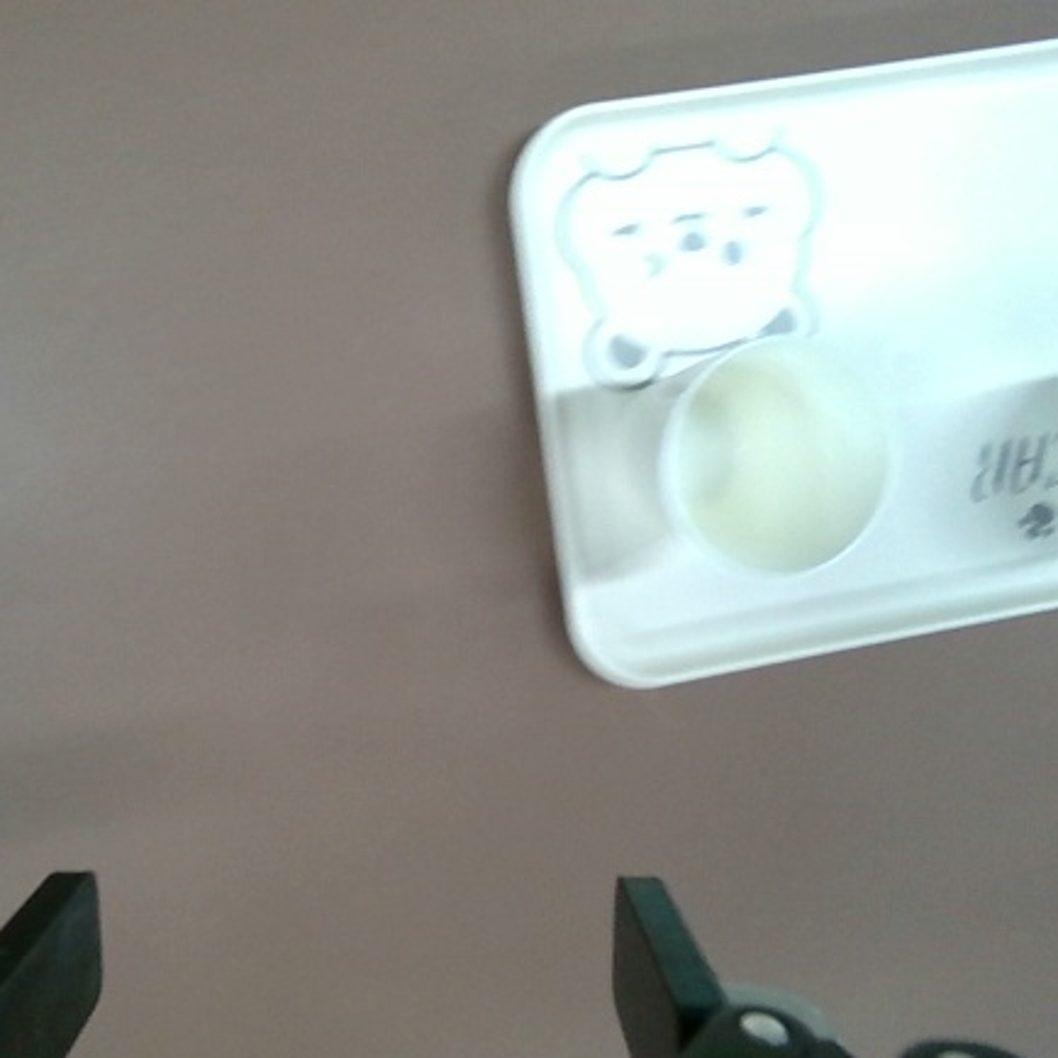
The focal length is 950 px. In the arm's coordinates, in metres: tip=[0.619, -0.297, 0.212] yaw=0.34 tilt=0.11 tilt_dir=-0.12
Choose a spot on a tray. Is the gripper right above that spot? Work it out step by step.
Tray: at (969, 218)
Going straight down, the gripper lands at: (334, 661)
Offset right in the image ~ 0.254 m
Offset up in the image ~ 0.168 m
Image right, in the arm's axes = (cos(yaw), sin(yaw)) = (cos(0.34), sin(0.34)) = (0.943, 0.333)
Image up, in the arm's axes = (-sin(yaw), cos(yaw)) = (-0.333, 0.943)
Move = offset right * image right + offset up * image up = 0.254 * (0.943, 0.333) + 0.168 * (-0.333, 0.943) = (0.184, 0.243) m
Goal = tip + move = (0.619, -0.297) + (0.184, 0.243) = (0.803, -0.054) m
Length of the move = sqrt(0.184**2 + 0.243**2) = 0.305 m
Lined up (within 0.02 m)? 0.305 >= 0.02, so no
